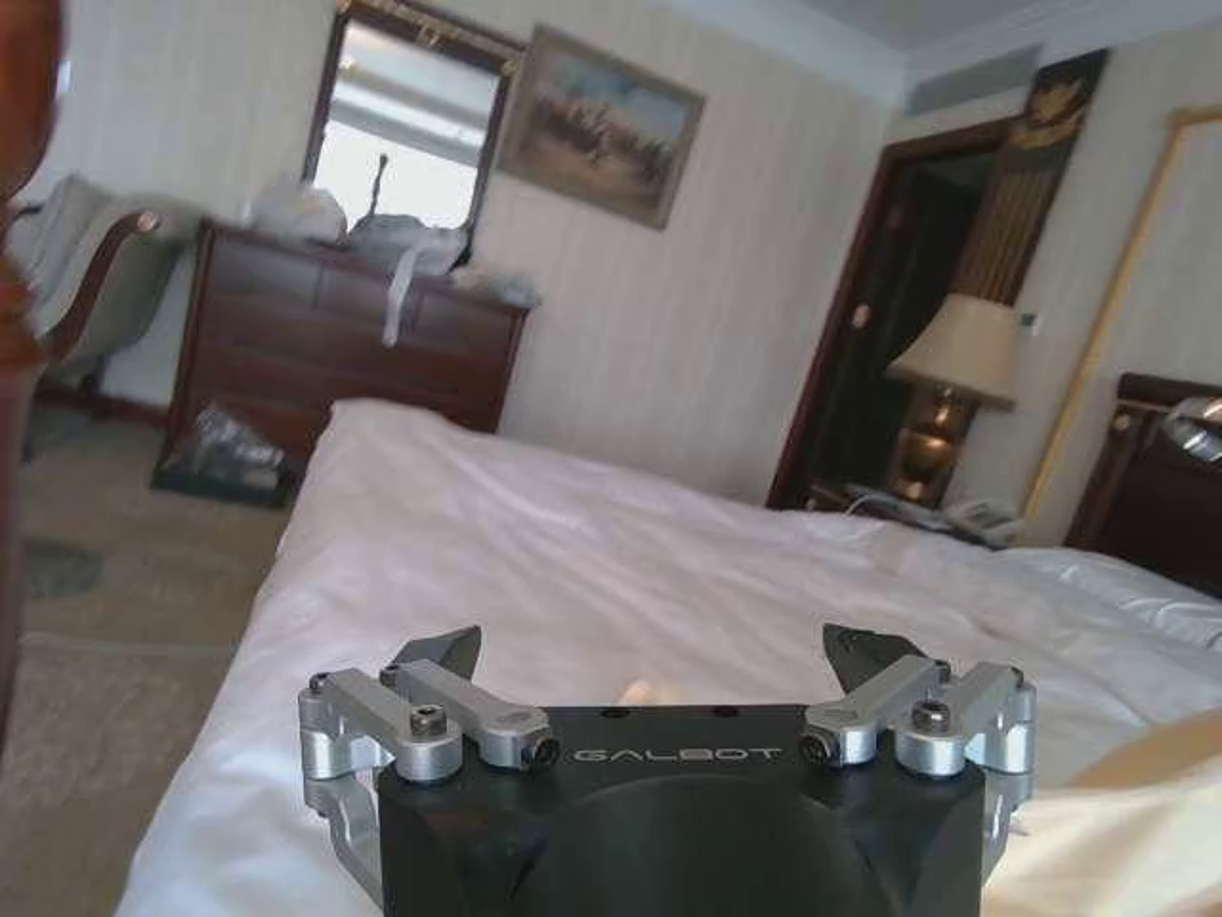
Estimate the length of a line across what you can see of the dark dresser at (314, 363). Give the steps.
True span ≈ 114.9 cm
Edge pixels: (184, 340), (503, 398)
Apparent span = √((503 − 184)² + (398 − 340)²) = 324 px
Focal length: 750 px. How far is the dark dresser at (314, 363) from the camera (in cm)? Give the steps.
Depth = focal length × true span / apparent span = 750 × 114.9 / 324 = 266.0 cm
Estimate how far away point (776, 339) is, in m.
3.82
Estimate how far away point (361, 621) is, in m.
0.62
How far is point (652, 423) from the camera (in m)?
3.75
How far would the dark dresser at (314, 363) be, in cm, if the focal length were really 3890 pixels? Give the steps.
Depth = focal length × true span / apparent span = 3890 × 114.9 / 324 = 1379.5 cm
